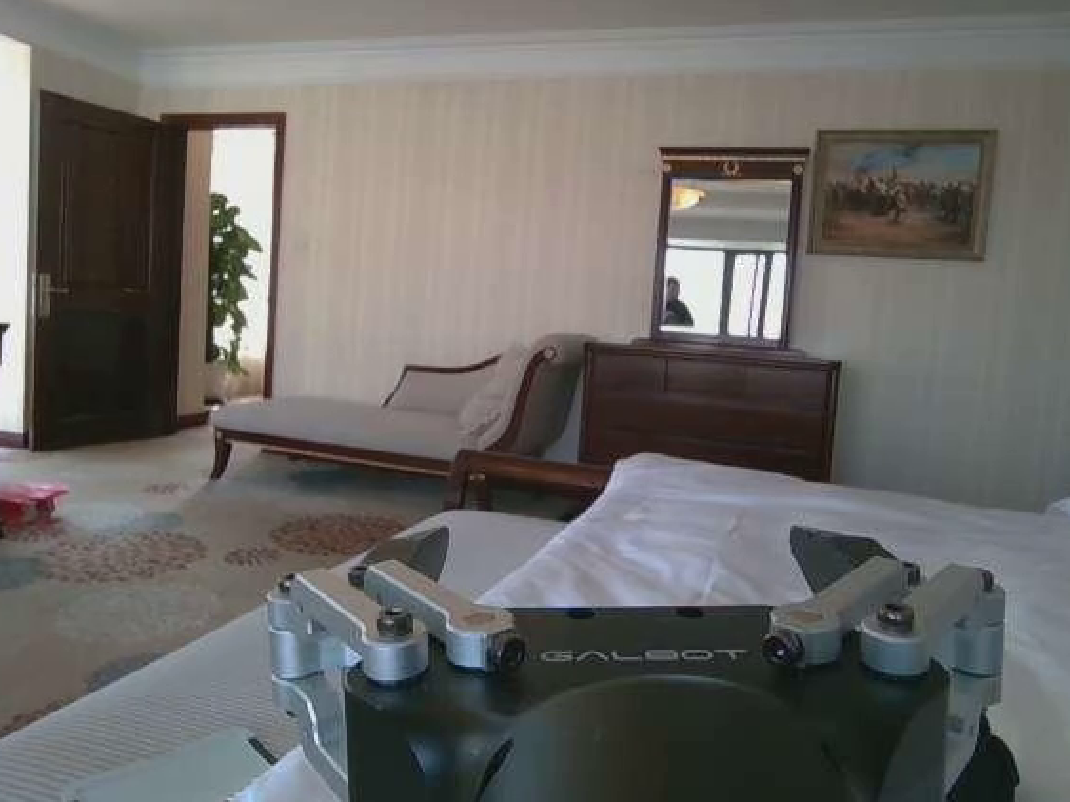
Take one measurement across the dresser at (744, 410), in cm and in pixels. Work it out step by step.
Actual size ≈ 113.0 cm
Opposite edges: (583, 399), (834, 417)
Size in pixels = √((834 - 583)² + (417 - 399)²) = 252 px
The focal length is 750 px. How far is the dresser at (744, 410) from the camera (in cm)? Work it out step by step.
Distance = focal length · actual size / size in pixels = 750 · 113.0 / 252 = 336.3 cm
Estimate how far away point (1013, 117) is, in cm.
342.6
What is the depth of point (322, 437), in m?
3.70
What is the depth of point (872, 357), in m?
3.65
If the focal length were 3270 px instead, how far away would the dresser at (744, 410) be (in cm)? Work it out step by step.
Distance = focal length · actual size / size in pixels = 3270 · 113.0 / 252 = 1466.3 cm
